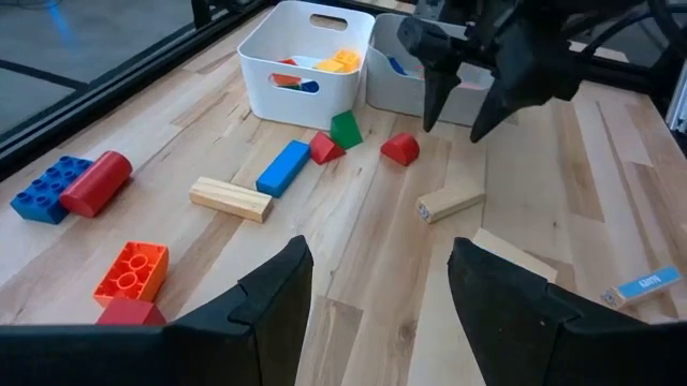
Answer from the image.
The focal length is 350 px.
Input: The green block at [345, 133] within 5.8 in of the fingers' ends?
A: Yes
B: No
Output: B
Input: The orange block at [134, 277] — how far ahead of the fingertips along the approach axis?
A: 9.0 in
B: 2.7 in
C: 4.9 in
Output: C
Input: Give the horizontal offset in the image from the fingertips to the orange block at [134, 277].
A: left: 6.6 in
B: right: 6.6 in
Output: A
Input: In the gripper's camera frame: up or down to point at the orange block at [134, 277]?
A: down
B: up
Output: A
